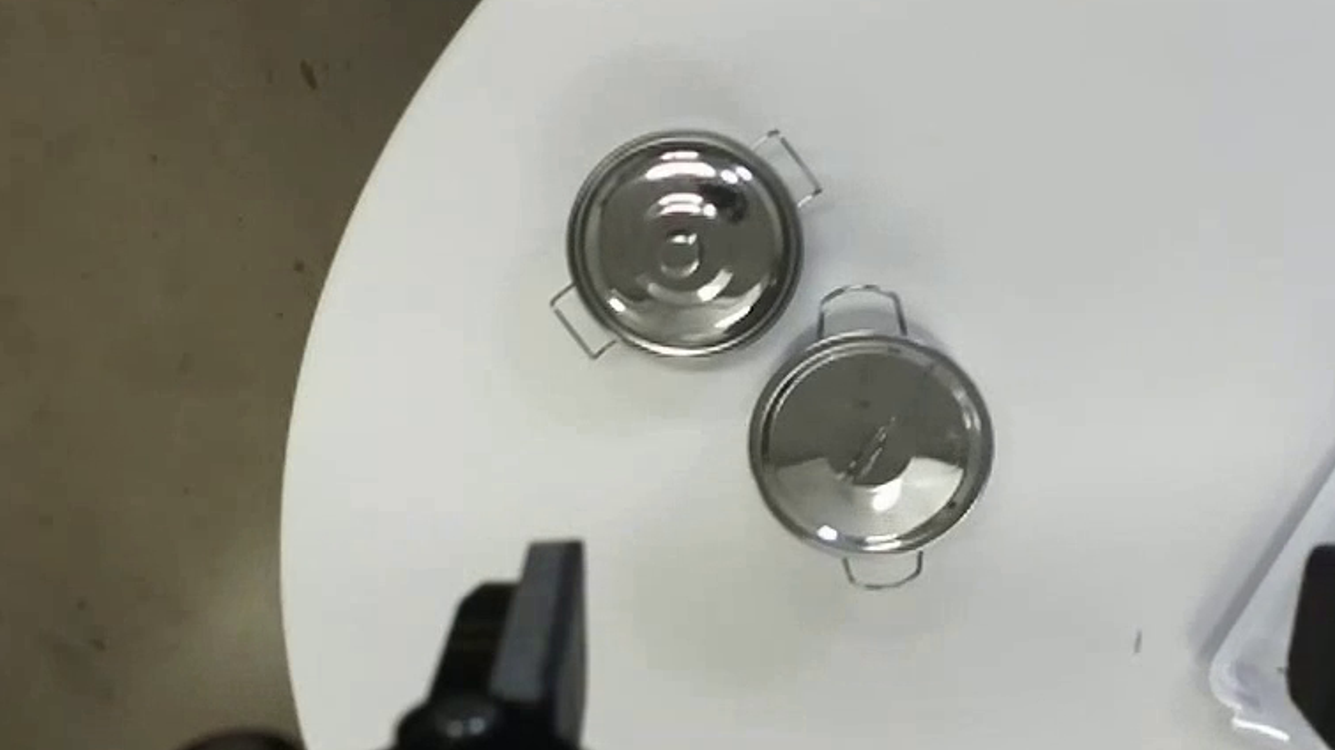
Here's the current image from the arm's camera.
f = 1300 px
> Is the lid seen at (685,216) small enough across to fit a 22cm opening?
Yes
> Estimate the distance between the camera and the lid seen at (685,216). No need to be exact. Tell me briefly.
Roughly 55cm.
